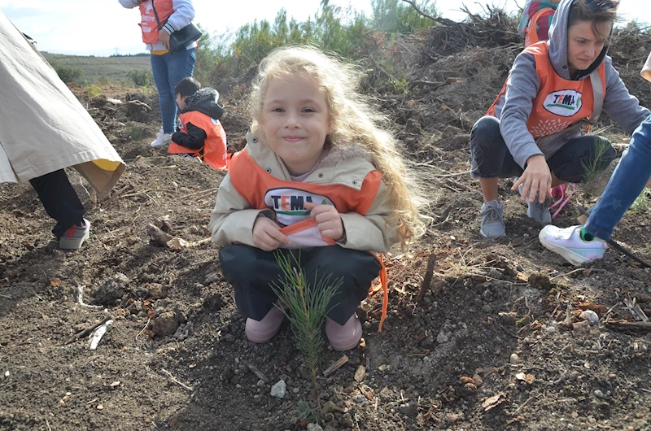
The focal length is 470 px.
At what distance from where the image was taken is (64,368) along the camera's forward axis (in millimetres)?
1971

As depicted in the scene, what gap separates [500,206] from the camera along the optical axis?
9.56 ft

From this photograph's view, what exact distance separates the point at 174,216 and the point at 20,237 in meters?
1.01

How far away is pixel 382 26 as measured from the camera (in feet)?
31.1

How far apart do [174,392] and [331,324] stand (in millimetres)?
699

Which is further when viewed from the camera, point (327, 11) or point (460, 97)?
point (327, 11)

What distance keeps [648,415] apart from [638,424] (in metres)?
0.06

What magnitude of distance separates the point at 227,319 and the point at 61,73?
11518mm

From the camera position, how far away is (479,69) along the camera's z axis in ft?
20.2

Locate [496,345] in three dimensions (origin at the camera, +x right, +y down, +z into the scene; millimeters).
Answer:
(712, 540, 1946)

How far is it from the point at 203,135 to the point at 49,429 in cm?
348

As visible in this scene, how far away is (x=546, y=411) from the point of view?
1600 mm

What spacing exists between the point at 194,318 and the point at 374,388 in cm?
99

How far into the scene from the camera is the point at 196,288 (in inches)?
99.3

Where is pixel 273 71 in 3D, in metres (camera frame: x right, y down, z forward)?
(-0.21, -0.59, 1.91)

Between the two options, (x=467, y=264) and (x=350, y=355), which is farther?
(x=467, y=264)

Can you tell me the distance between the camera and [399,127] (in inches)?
206

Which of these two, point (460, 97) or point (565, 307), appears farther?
point (460, 97)

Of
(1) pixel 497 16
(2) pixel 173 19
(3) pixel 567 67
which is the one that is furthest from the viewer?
(1) pixel 497 16

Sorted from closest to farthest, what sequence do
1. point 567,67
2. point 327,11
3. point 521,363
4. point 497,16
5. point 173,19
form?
point 521,363 → point 567,67 → point 173,19 → point 497,16 → point 327,11

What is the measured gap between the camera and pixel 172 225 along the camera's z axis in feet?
10.8

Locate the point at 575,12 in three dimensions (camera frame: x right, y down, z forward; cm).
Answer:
(134, -109, 251)

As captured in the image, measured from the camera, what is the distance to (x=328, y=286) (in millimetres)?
1854
